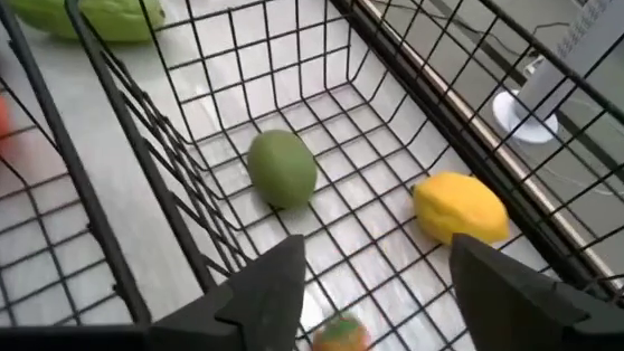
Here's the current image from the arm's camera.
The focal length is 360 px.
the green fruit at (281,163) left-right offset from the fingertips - Left by 0.055 metres.
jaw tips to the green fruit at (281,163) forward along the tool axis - 0.144 metres.
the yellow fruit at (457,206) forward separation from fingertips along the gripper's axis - 0.135 metres.
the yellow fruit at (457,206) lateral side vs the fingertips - Right.
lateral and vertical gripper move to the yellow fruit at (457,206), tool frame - Right by 0.066 metres; down by 0.043 metres.
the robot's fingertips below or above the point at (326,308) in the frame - Above.
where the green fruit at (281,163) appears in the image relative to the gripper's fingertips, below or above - Above.
